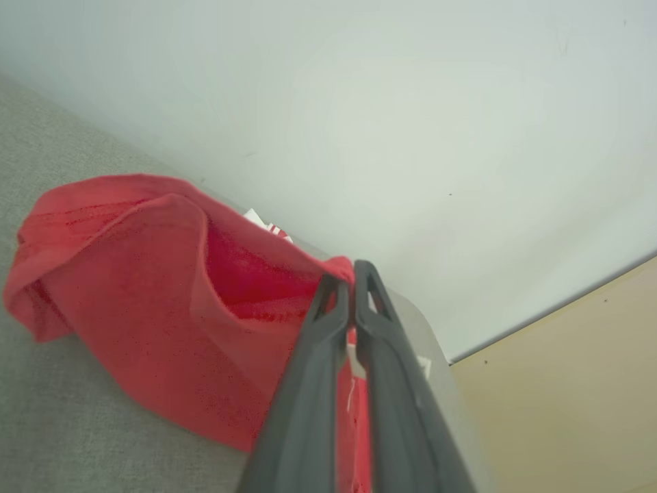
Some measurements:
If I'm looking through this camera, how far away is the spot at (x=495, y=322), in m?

~1.160 m.

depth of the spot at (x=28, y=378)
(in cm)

~16.4 cm.

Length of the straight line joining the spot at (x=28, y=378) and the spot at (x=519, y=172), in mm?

~819 mm.

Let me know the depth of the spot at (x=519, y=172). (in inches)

~27.8 in.

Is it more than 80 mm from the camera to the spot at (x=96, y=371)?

Yes.

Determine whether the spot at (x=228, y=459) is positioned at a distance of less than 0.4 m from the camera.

Yes.

